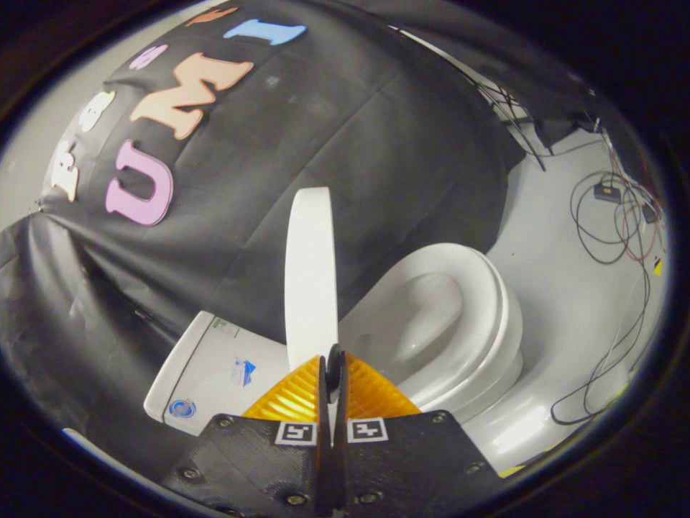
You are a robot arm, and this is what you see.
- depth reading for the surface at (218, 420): 5.9 cm
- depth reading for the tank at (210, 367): 35.0 cm
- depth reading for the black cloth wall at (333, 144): 57.7 cm
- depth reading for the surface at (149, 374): 45.8 cm
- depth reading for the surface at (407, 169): 60.8 cm
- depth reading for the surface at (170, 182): 57.7 cm
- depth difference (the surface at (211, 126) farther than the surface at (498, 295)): 28.4 cm
